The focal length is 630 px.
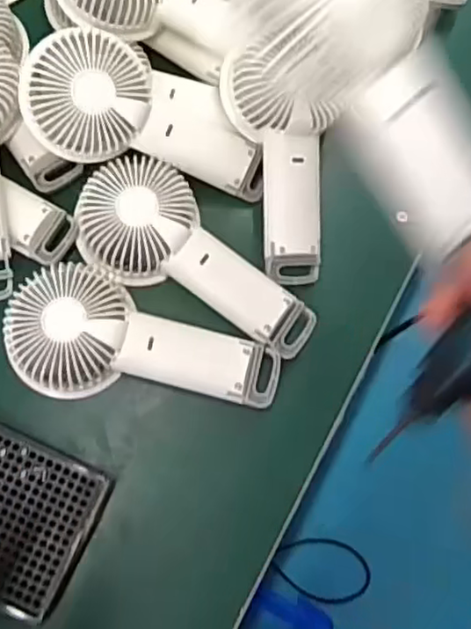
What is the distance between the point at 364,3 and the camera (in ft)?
0.818

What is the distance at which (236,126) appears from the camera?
1.437 ft

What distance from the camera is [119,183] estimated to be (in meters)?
0.417

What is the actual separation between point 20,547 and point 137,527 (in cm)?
7.2

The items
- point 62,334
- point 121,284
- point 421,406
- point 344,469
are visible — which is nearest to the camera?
point 421,406

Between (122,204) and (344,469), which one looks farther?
(344,469)

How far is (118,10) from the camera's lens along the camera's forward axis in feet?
1.392

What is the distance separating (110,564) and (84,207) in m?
0.231

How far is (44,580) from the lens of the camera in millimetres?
389

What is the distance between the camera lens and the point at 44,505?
399 millimetres

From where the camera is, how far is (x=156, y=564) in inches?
16.43

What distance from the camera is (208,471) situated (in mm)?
439

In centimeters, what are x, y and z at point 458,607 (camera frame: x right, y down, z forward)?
(36.3, 47.5, 112.3)

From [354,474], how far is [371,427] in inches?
3.33

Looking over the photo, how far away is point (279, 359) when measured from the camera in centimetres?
42.7

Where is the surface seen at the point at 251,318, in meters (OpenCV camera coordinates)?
(0.010, 0.002, 0.426)

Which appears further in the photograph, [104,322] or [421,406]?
[104,322]

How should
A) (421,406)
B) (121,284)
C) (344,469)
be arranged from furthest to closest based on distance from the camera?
(344,469), (121,284), (421,406)

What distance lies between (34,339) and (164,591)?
0.584 feet

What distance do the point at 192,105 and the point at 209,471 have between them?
0.257m

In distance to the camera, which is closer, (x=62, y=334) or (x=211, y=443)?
(x=62, y=334)

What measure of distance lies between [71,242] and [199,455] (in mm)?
171

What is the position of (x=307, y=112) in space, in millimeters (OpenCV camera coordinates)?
(48, -137, 418)
